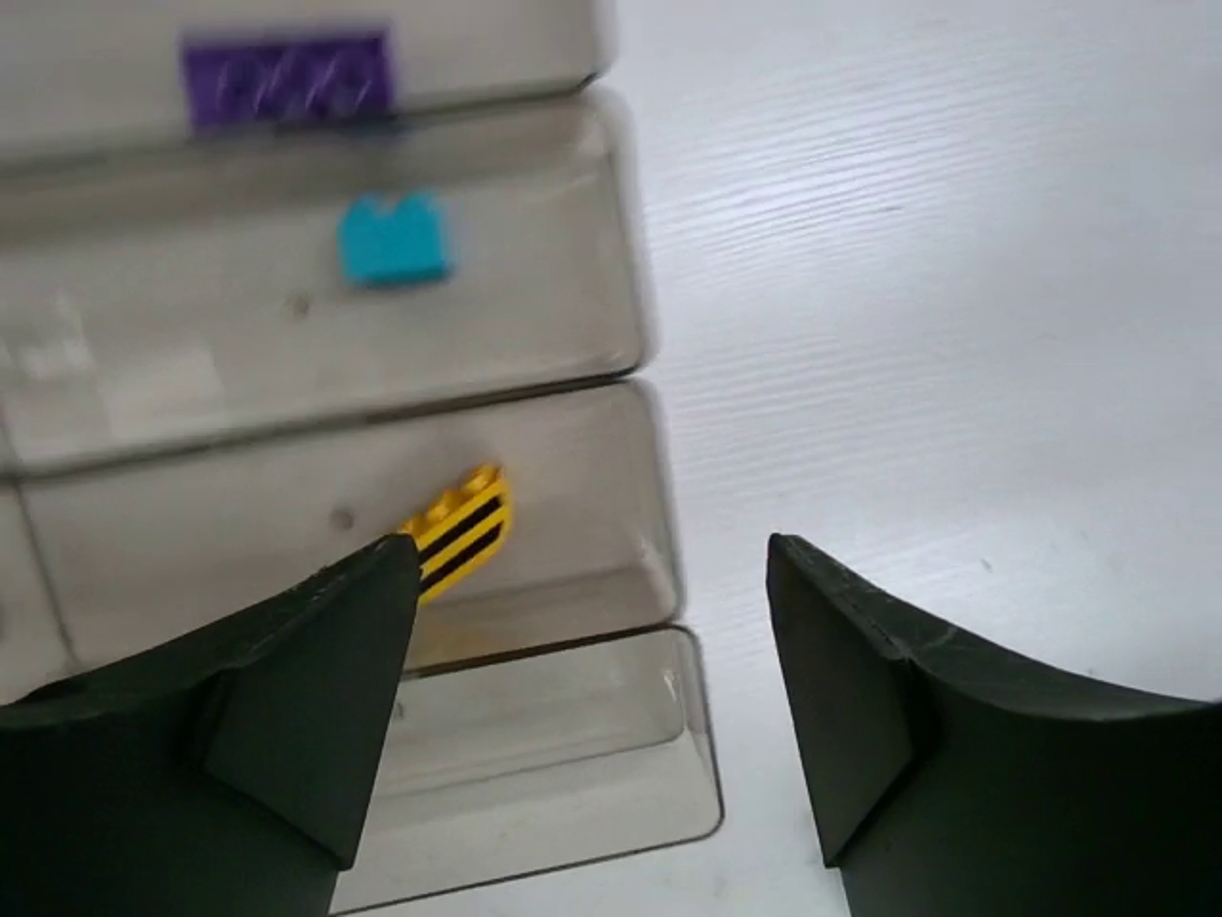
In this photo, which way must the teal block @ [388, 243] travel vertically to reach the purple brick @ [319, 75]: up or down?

up

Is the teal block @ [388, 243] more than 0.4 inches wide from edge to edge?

yes

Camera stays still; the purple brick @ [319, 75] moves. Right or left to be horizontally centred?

right

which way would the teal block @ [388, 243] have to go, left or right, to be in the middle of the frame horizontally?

right

